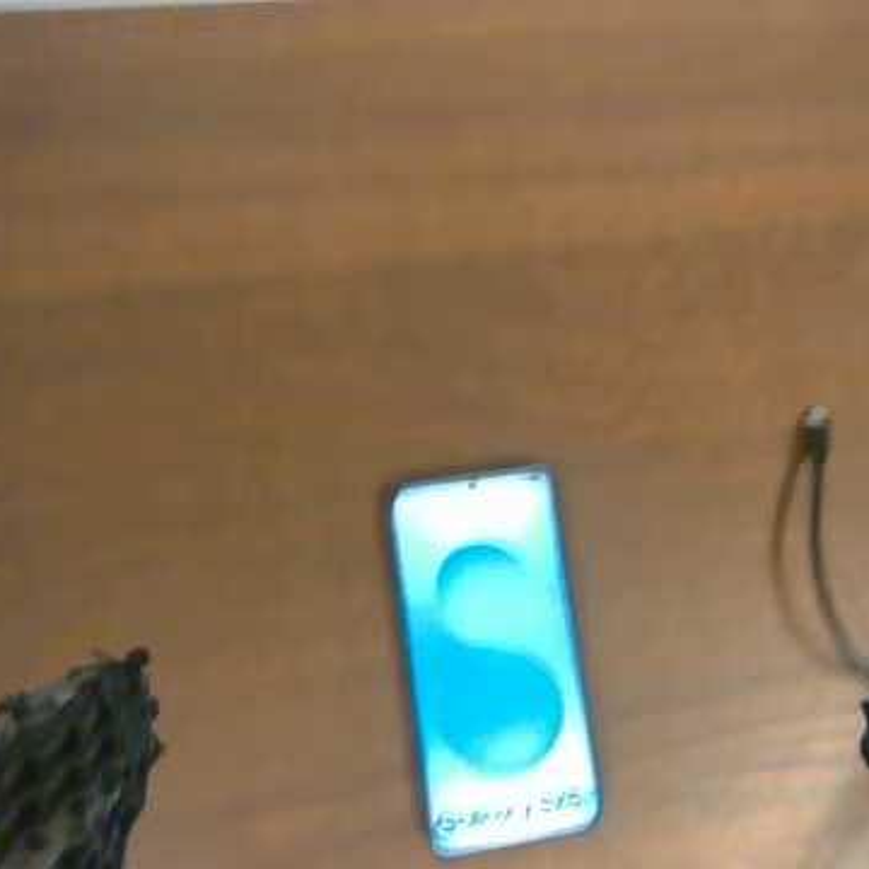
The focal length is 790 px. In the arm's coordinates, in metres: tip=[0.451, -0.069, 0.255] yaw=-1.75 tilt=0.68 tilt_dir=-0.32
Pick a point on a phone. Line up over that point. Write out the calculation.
Phone: at (508, 761)
Spot straight below the gripper: (457, 639)
Gap right in the image ≈ 0.024 m
Gap up in the image ≈ -0.053 m
Image right, in the arm's axes = (cos(yaw), sin(yaw)) = (cos(-1.75), sin(-1.75)) = (-0.178, -0.984)
Image up, in the arm's axes = (-sin(yaw), cos(yaw)) = (0.984, -0.178)
Move = gap right * image right + gap up * image up = 0.024 * (-0.178, -0.984) + (-0.053) * (0.984, -0.178) = (-0.056, -0.014) m
New position = tip + move = (0.451, -0.069) + (-0.056, -0.014) = (0.395, -0.083) m
Length of the move = sqrt((-0.056)^2 + (-0.014)^2) = 0.058 m
Lined up to begin with (within 0.02 m)? 0.058 >= 0.02, so no
